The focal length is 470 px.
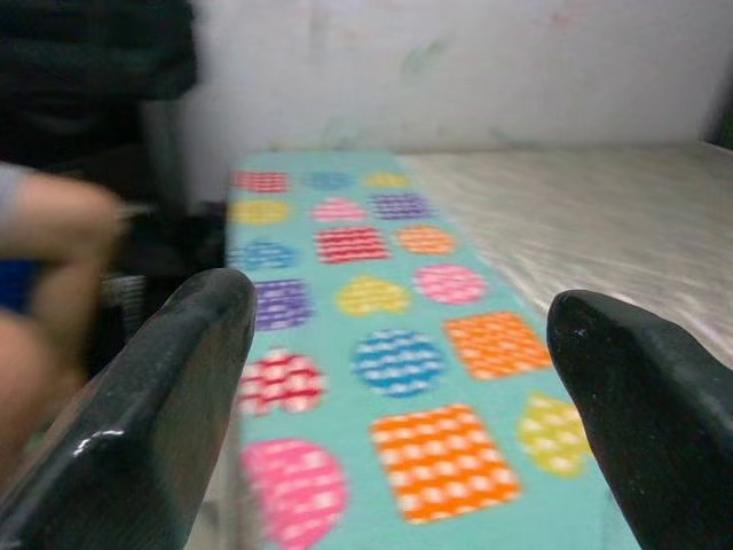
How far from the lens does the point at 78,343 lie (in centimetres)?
89.1

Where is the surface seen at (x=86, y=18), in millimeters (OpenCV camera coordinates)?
(-487, -439, 802)

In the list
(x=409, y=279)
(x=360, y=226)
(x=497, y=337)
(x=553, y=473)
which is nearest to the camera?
(x=553, y=473)

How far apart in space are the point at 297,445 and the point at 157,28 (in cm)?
77.2

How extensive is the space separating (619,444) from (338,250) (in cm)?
83.5

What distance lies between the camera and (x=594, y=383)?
8.4cm

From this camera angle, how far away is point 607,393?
0.08 meters

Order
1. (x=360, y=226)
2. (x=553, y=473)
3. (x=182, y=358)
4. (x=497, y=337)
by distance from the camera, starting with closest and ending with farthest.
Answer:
(x=182, y=358) < (x=553, y=473) < (x=497, y=337) < (x=360, y=226)

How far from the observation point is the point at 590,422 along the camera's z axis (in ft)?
0.28

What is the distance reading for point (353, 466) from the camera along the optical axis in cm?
50.5

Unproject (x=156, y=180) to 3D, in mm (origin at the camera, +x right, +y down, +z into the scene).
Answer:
(-443, -195, 967)

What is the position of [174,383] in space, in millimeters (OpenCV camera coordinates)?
(-26, 14, 62)

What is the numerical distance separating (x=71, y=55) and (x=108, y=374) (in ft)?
3.21

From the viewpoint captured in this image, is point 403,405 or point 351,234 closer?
point 403,405

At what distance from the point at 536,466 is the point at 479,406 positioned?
0.10 metres

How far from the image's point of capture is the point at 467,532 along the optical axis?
450 millimetres

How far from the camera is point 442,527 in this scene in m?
0.45

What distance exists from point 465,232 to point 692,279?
431 mm

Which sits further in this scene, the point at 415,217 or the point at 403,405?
the point at 415,217

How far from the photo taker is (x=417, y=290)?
31.70 inches

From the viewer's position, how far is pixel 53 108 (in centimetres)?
84.5

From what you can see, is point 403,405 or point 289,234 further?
point 289,234

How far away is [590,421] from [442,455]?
47.3cm
